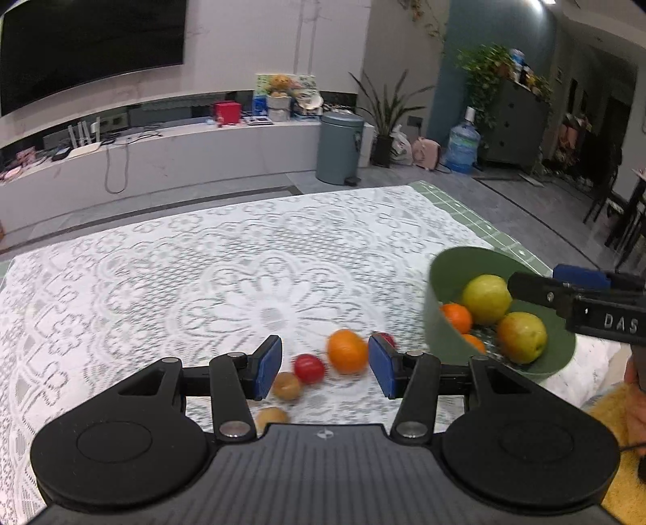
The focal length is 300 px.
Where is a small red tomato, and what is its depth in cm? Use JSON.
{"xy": [308, 367], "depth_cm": 26.6}
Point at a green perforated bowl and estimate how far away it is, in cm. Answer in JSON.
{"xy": [454, 267], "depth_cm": 35.0}
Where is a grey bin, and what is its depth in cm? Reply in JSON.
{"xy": [342, 130], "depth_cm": 152.3}
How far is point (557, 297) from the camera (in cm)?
15.7
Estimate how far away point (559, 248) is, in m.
1.531
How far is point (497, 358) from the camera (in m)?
0.317
